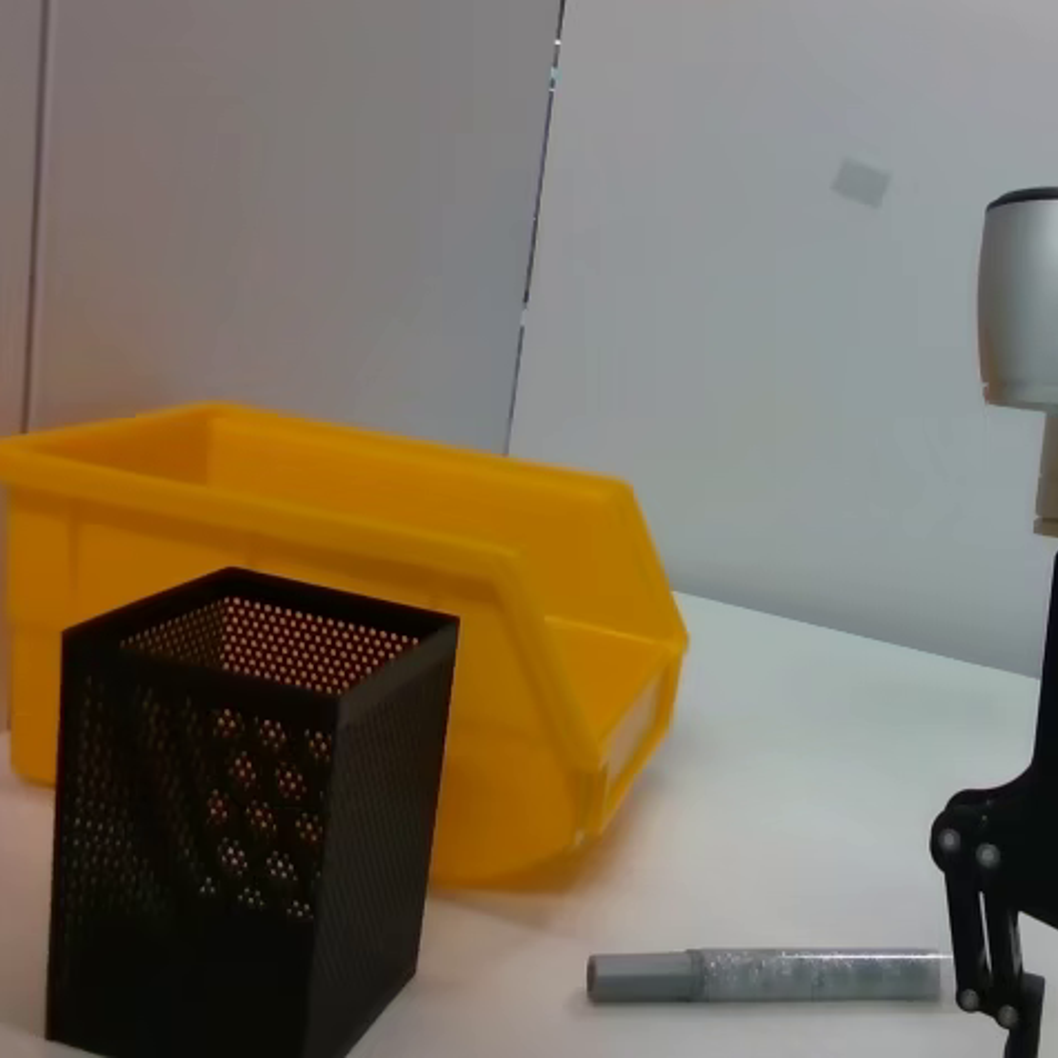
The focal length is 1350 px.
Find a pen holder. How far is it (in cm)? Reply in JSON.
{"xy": [238, 836], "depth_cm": 32.5}
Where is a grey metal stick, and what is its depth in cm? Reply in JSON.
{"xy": [770, 974], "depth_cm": 41.6}
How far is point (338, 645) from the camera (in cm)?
38.8
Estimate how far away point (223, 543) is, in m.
0.435
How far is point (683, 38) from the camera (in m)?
0.813
